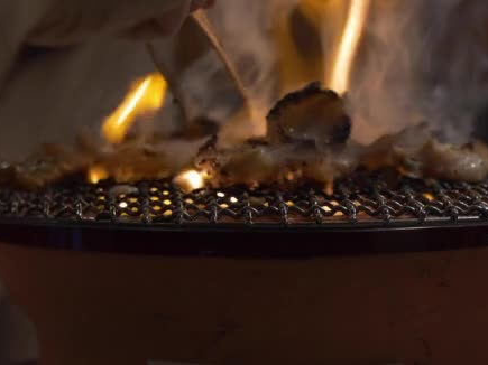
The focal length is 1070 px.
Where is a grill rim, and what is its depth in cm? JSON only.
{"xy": [283, 237], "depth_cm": 43.2}
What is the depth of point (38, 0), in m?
0.506
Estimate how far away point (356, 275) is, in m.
0.438
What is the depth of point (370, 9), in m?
0.556
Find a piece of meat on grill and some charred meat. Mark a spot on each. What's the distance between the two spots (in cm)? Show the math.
Piece of meat on grill: pixel (39, 168), depth ~ 50.7 cm
Charred meat: pixel (310, 118), depth ~ 48.5 cm
Offset in the image plane ~ 13.0 cm
Depth offset = 50.7 - 48.5 = 2.2 cm
Distance = sqrt(offset in the image plane**2 + depth offset**2) = sqrt(13.0**2 + 2.2**2) = 13.2 cm
